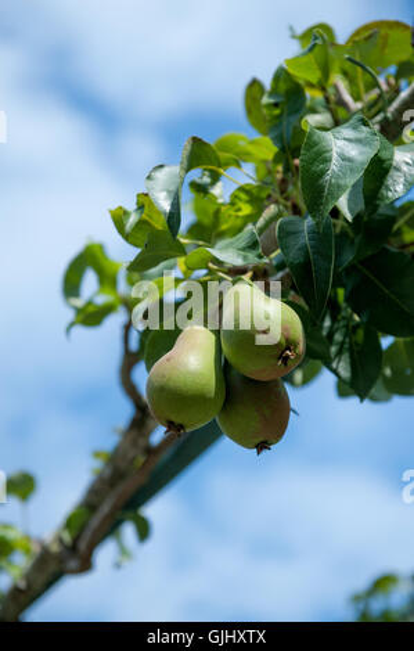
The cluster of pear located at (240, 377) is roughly 11.9 cm across.
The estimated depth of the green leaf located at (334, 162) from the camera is 78.9 cm.
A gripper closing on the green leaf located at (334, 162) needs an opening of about 4.4 cm.
